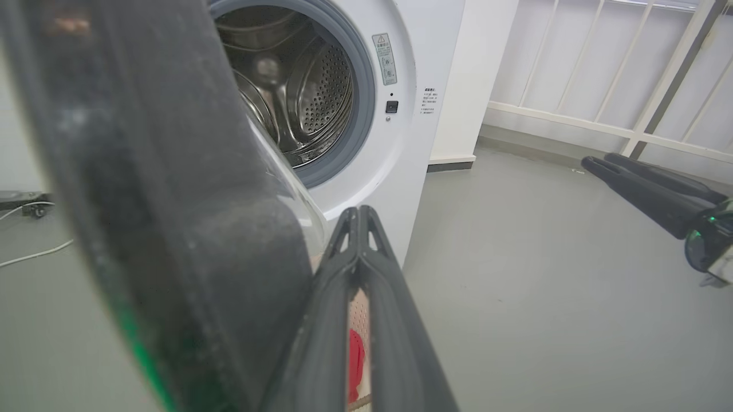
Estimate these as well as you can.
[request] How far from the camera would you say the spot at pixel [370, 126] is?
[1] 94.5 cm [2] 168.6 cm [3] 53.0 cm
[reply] 3
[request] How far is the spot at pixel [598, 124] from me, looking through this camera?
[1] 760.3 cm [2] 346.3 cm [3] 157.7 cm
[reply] 3
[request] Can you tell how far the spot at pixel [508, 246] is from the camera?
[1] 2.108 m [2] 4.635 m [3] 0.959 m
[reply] 3
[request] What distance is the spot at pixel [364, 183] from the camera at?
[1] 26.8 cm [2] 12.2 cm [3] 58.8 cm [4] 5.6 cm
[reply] 3
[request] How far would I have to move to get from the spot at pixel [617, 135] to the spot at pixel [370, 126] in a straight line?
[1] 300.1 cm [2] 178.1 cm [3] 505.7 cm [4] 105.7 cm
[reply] 2
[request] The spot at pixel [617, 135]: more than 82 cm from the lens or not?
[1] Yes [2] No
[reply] 1
